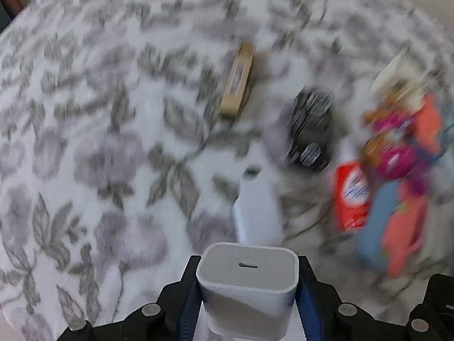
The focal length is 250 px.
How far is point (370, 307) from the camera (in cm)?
17.2
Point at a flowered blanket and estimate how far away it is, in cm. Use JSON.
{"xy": [84, 163], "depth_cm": 19.1}
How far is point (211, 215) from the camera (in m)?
0.186
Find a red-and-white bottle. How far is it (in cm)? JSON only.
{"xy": [352, 196], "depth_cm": 17.4}
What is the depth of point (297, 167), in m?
0.189
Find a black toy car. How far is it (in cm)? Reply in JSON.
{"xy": [309, 130], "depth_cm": 17.9}
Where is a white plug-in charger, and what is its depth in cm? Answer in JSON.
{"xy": [247, 298], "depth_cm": 9.8}
